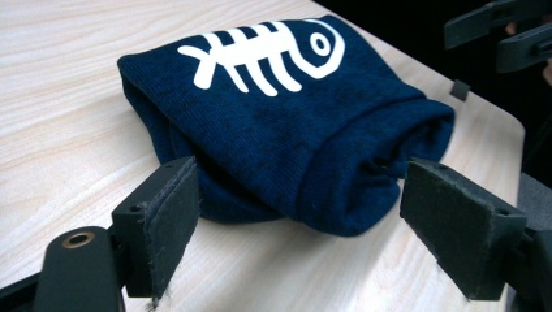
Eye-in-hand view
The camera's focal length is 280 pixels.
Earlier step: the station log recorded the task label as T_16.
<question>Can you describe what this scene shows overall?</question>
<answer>A folded dark blue piece of fabric with a white fish skeleton print lies on a light wood-grain table. Two black gripper fingers reach in from the lower left and right, on either side of the fabric. Part of another dark device is visible at the upper right.</answer>
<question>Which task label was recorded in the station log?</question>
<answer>T_16</answer>
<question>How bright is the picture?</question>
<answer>Brightly lit, with a darker upper right corner</answer>
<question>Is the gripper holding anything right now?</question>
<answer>No, its fingers are open and it does not appear to be holding anything.</answer>
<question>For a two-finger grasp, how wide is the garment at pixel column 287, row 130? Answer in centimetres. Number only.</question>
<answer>20.2</answer>
